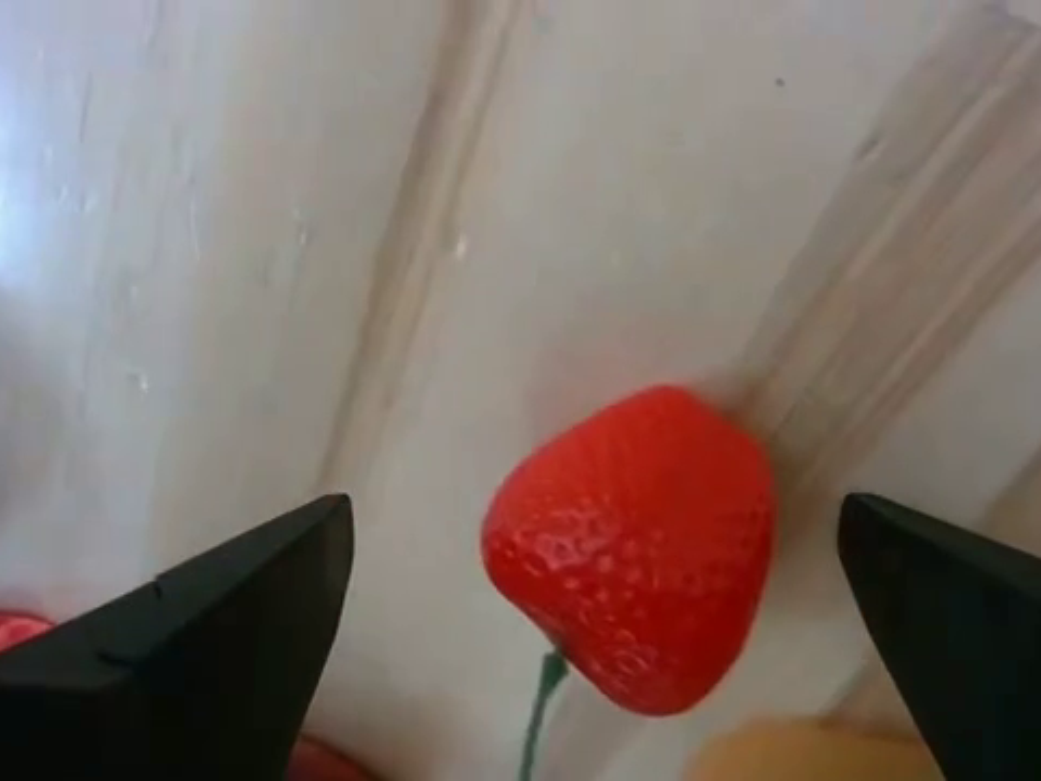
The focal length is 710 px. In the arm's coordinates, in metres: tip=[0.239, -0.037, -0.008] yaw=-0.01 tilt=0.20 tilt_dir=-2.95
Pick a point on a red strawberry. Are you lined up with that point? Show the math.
Red strawberry: at (630, 513)
Where the gripper would land: (602, 519)
Error right in the picture ≈ 0.005 m
Error up in the picture ≈ 0.012 m
Picture right, in the arm's axes = (cos(yaw), sin(yaw)) = (cos(-0.01), sin(-0.01)) = (1.000, -0.010)
Picture up, in the arm's axes = (-sin(yaw), cos(yaw)) = (0.010, 1.000)
Move = error right × picture right + error up × picture up = 0.005 × (1.000, -0.010) + 0.012 × (0.010, 1.000) = (0.005, 0.012) m
Goal = tip + move = (0.239, -0.037) + (0.005, 0.012) = (0.244, -0.025) m
Distance to move = √(0.005² + 0.012²) = 0.013 m
Lined up (within 0.02 m)? 0.013 < 0.02, so yes
